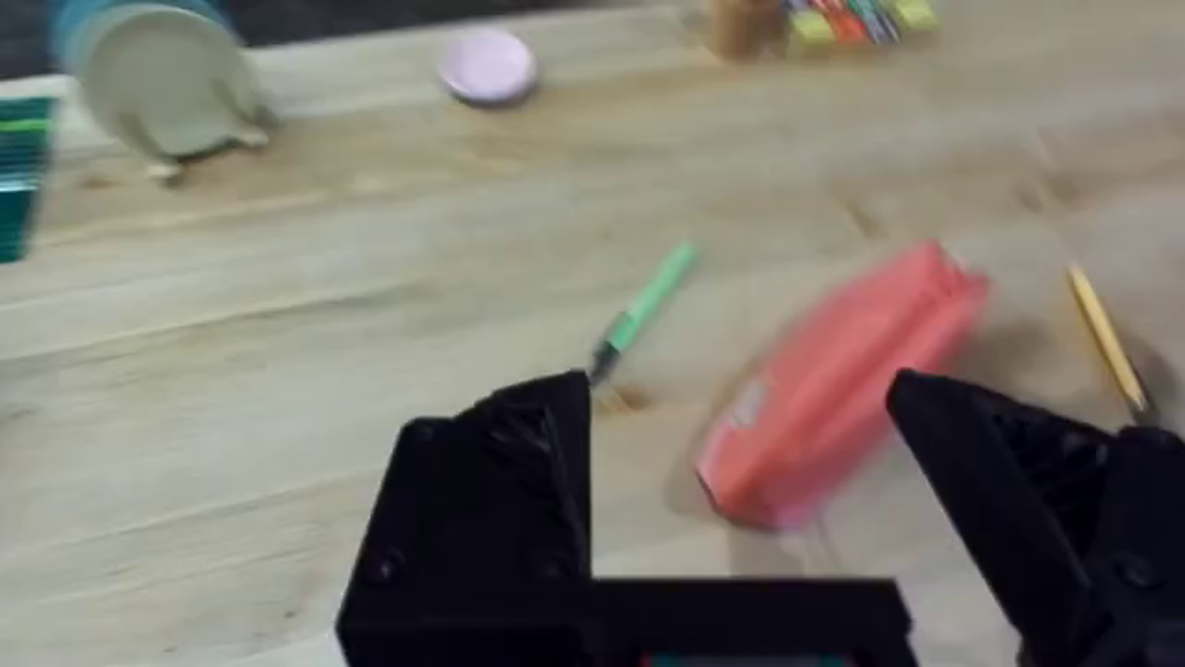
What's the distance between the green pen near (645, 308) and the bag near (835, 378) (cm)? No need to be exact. 15
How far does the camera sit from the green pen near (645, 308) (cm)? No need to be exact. 50
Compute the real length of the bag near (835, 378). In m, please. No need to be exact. 0.23
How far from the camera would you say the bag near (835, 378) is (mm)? 402
